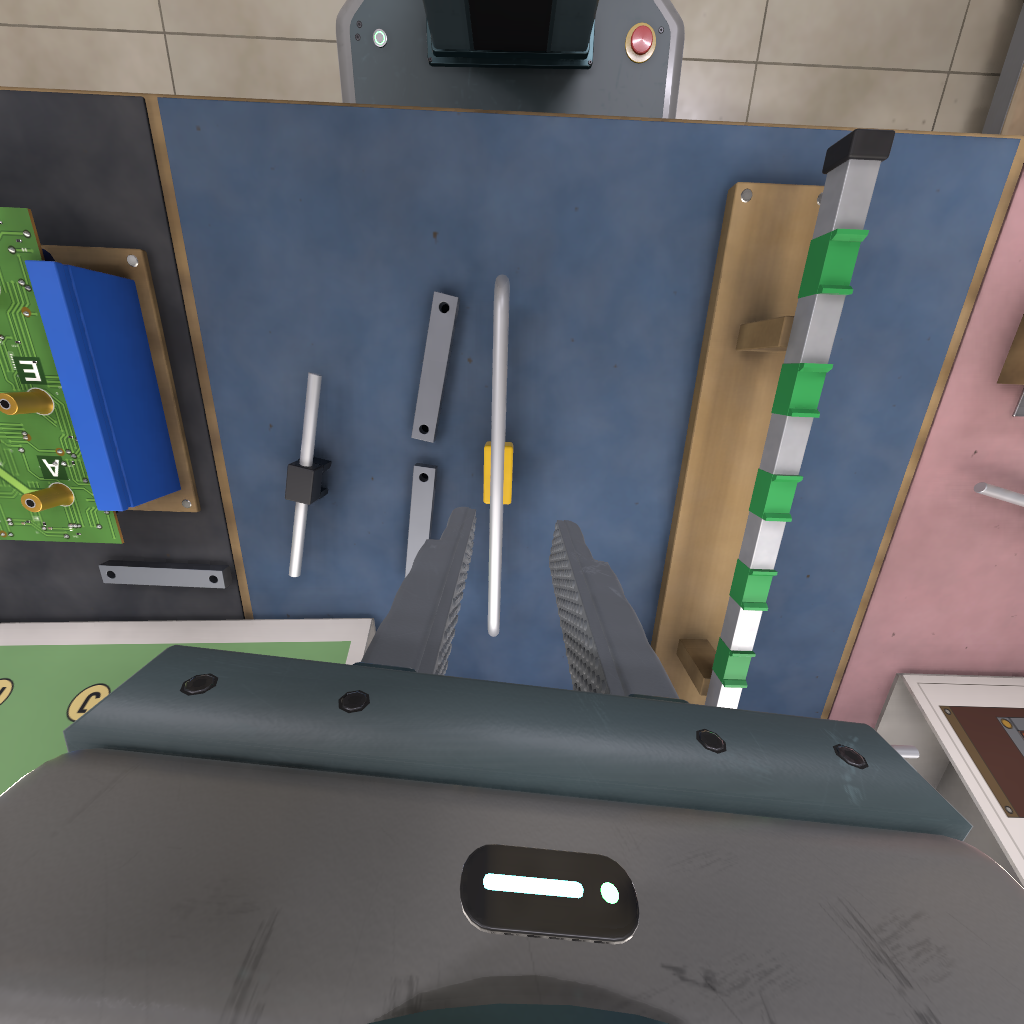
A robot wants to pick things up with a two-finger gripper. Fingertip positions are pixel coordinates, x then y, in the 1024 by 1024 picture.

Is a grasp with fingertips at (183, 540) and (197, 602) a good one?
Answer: Yes

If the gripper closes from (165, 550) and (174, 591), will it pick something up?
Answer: Yes

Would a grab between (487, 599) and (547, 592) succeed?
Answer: No

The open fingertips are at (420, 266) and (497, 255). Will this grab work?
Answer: No

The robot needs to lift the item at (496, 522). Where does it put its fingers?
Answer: [[475, 467], [520, 469]]

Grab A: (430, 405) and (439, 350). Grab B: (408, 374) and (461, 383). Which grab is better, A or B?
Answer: B

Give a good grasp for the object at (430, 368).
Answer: [[405, 369], [465, 374]]

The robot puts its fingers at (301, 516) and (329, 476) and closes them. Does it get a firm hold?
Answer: No

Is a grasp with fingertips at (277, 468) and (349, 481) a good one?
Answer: Yes

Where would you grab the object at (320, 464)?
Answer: [[284, 469], [341, 483]]

